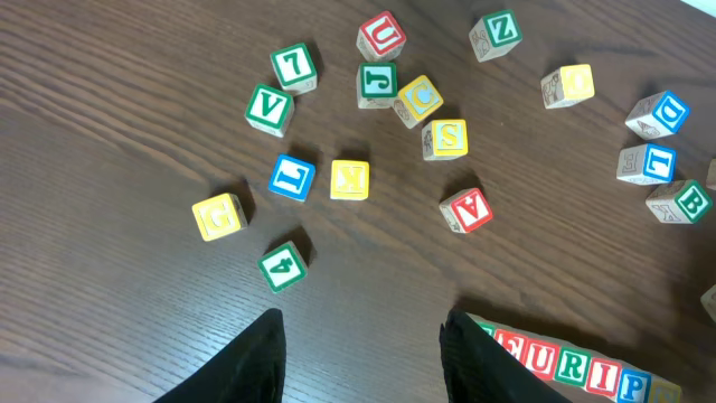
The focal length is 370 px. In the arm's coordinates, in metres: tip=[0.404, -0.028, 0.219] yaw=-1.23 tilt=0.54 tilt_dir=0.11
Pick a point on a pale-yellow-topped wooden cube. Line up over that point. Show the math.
Pale-yellow-topped wooden cube: at (418, 101)
Going straight down, the gripper lands at: (323, 257)
Gap right in the picture ≈ 0.074 m
Gap up in the picture ≈ 0.132 m
Picture right, in the arm's axes = (cos(yaw), sin(yaw)) = (cos(-1.23), sin(-1.23)) = (0.334, -0.942)
Picture up, in the arm's axes = (-sin(yaw), cos(yaw)) = (0.942, 0.334)
Move = gap right × picture right + gap up × picture up = 0.074 × (0.334, -0.942) + 0.132 × (0.942, 0.334) = (0.149, -0.026) m
Target = tip + move = (0.404, -0.028) + (0.149, -0.026) = (0.553, -0.054) m
Length of the move = √(0.149² + (-0.026)²) = 0.151 m
Lined up before the move (within 0.02 m)? 0.151 ≥ 0.02, so no
